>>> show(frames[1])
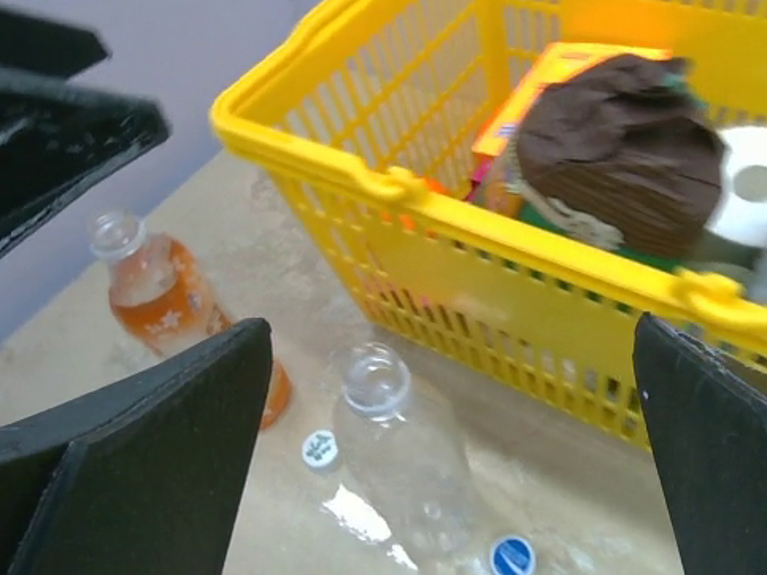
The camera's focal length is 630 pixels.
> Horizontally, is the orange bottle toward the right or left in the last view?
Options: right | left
left
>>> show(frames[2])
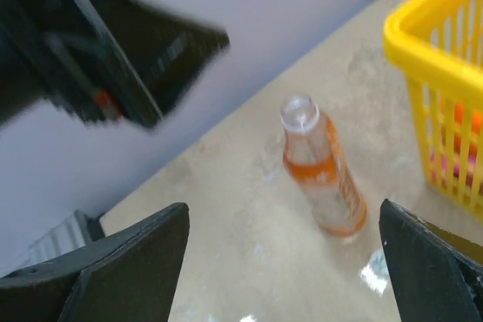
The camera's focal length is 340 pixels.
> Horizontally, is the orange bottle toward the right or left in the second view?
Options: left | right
right
